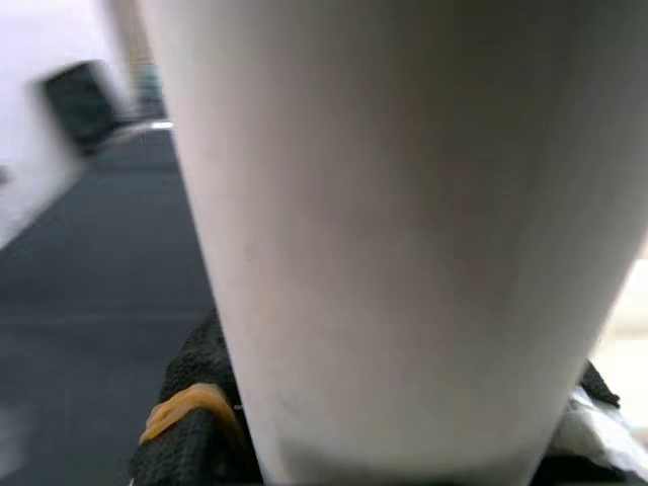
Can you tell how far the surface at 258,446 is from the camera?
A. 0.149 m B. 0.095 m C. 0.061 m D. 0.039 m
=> C
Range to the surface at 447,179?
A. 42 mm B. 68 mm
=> A
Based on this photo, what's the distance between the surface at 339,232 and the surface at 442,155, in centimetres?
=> 1.3 cm.
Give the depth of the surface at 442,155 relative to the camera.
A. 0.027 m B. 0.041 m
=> B
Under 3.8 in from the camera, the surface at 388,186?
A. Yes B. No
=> A
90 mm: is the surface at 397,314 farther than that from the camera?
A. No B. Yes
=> A
